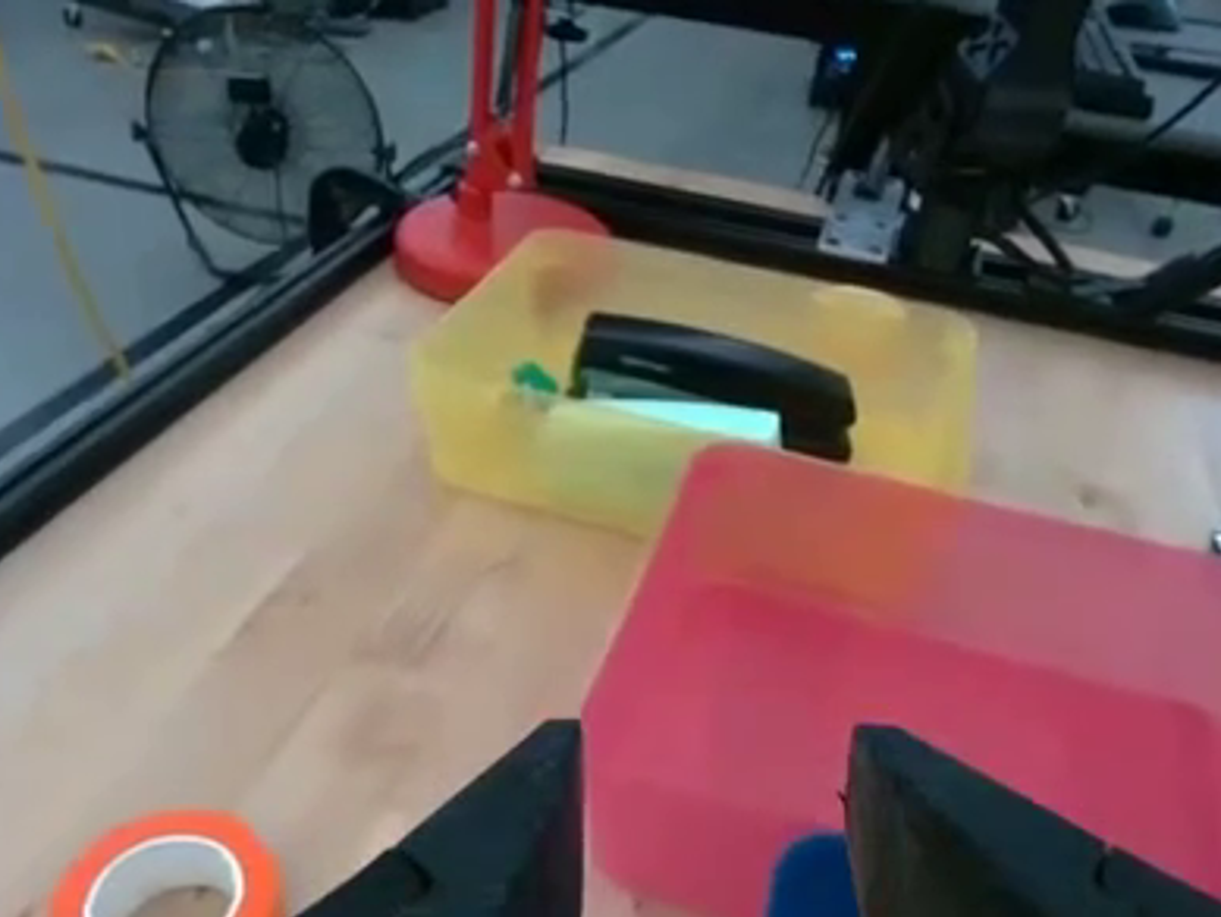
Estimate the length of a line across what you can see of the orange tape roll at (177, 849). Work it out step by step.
Actual size ≈ 6.3 cm
Edge pixels: (54, 891), (280, 891)
Size in pixels = 280 - 54 = 226 px
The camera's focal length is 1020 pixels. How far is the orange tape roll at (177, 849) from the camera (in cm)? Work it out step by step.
Depth = focal length · actual size / size in pixels = 1020 · 6.3 / 226 = 28.4 cm
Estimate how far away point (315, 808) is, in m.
0.345
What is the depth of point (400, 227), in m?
0.676
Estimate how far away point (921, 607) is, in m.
0.436
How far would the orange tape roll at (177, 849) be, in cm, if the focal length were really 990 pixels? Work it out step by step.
Depth = focal length · actual size / size in pixels = 990 · 6.3 / 226 = 27.6 cm
